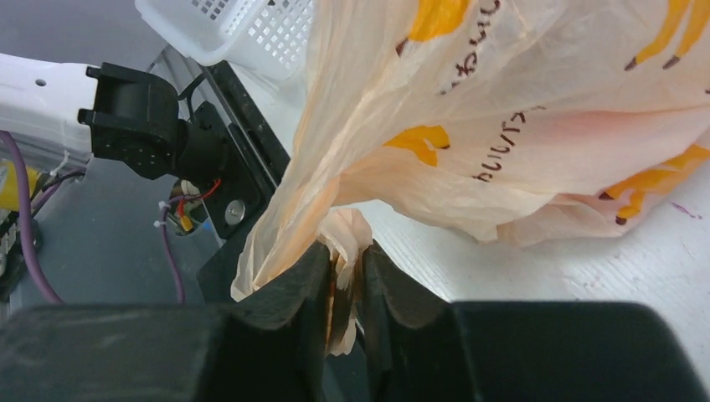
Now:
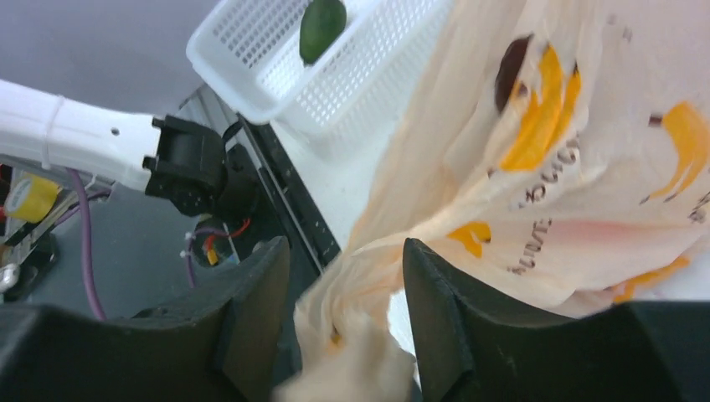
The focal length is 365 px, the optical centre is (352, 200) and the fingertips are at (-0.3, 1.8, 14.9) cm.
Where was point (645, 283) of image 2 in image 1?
[656, 188]
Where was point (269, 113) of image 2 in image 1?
[218, 51]
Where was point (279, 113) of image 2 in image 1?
[231, 50]
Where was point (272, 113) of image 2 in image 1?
[222, 50]
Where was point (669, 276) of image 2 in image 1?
[687, 178]
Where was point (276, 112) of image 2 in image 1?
[227, 49]
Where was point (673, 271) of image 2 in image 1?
[691, 169]
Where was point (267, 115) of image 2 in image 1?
[217, 53]
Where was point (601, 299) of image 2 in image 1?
[600, 212]
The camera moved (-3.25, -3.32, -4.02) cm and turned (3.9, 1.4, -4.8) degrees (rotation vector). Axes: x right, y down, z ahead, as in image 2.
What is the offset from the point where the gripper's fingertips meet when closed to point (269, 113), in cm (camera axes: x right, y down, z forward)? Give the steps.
Match in image 1: (218, 51)
Lens distortion: small
Corrected for the turn = (218, 51) rotated by (-3.9, -1.4, 4.8) degrees = (223, 67)
Shift in x = 223 − 269 = -46 px
Pixels from centre = 223 − 352 = -129 px
Depth = (focal length × move right − pixels from centre × move ahead) ÷ shift = (365 × (-3.25) − (-129) × (-4.02)) ÷ (-46) = (-1186.25 − 518.58) ÷ (-46) = -1704.83 ÷ (-46) = 37.1 cm
Right of the camera = (x − centre x) × depth ÷ focal length = (269 − 352) × 37.1 ÷ 365 = -8.4 cm
Down from the camera = (y − centre y) × depth ÷ focal length = (113 − 200) × 37.1 ÷ 365 = -8.8 cm
From the fingertips = (right, down, depth) − fingertips = (-8.4, -8.8, 37.1) − (-0.3, 1.8, 14.9) = (-8.1, -10.6, 22.2) cm
If I closed now, would that point be between the fingertips? no
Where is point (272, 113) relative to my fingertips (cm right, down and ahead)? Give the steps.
Match in image 1: (222, 50)
Lens distortion: small
Corrected for the turn = (222, 50) rotated by (-3.9, -1.4, 4.8) degrees = (227, 67)
Shift in y = 67 − 113 = -46 px
Pixels from centre = 67 − 200 = -133 px
Depth = (focal length × move down − pixels from centre × move ahead) ÷ shift = (365 × (-3.32) − (-133) × (-4.02)) ÷ (-46) = (-1211.8 − 534.66) ÷ (-46) = -1746.46 ÷ (-46) = 38.0 cm
Right of the camera = (x − centre x) × depth ÷ focal length = (272 − 352) × 38.0 ÷ 365 = -8.3 cm
Down from the camera = (y − centre y) × depth ÷ focal length = (113 − 200) × 38.0 ÷ 365 = -9.1 cm
From the fingertips = (right, down, depth) − fingertips = (-8.3, -9.1, 38.0) − (-0.3, 1.8, 14.9) = (-8.0, -10.9, 23.1) cm
If I closed now, would that point be between the fingertips? no
